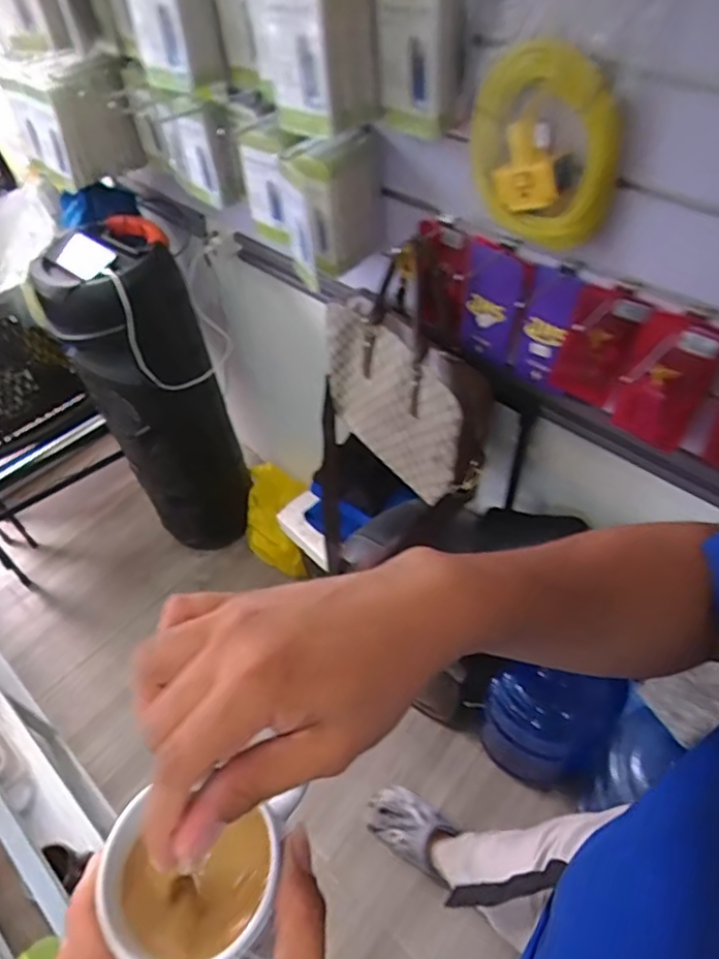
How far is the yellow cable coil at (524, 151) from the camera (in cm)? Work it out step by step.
Edges: (546, 38), (546, 249)
Real size: about 21.8 cm
Apparent size = 249 - 38 = 211 px
Focal length: about 600 px
Distance from the camera = focal length * real size / apparent size = 600 * 21.8 / 211 = 62.0 cm
